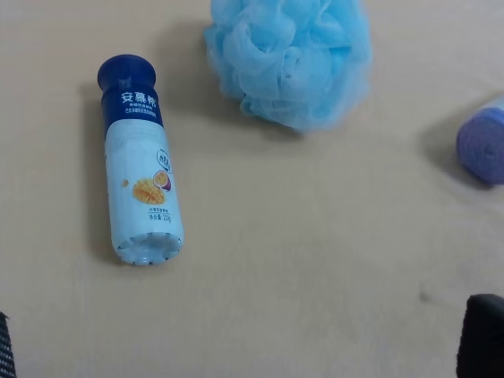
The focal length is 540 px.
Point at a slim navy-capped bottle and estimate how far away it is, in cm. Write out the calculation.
Position in the image: (141, 165)
Opposite edges: (106, 162), (169, 156)
Size in pixels = √((169 - 106)² + (162 - 156)²) = 63 px
True size ≈ 4.6 cm
Distance from the camera = focal length · true size / size in pixels = 540 · 4.6 / 63 = 39.4 cm
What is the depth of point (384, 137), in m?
0.48
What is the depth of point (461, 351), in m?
0.12
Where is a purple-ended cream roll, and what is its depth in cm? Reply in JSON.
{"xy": [485, 148], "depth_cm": 43.1}
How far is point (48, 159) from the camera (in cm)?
44.3
